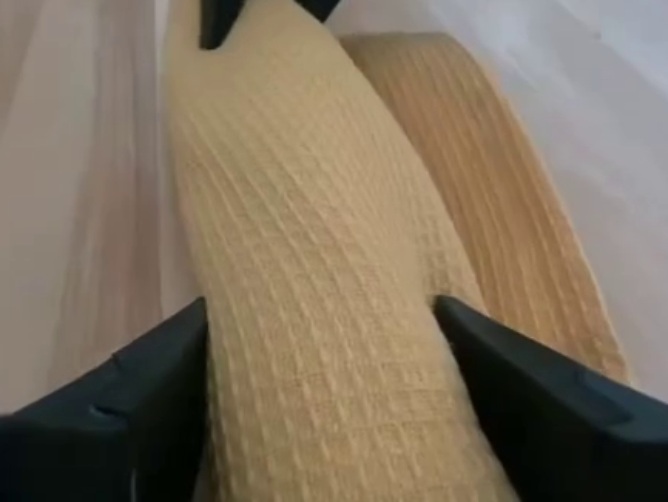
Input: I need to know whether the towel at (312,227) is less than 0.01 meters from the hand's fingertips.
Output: no
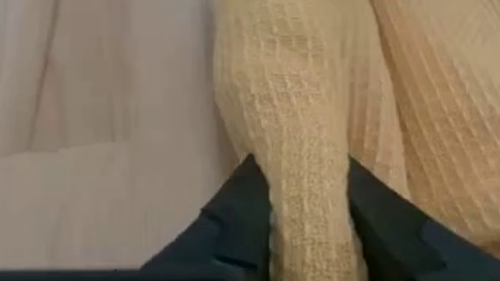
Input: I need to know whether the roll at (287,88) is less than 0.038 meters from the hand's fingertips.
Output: yes
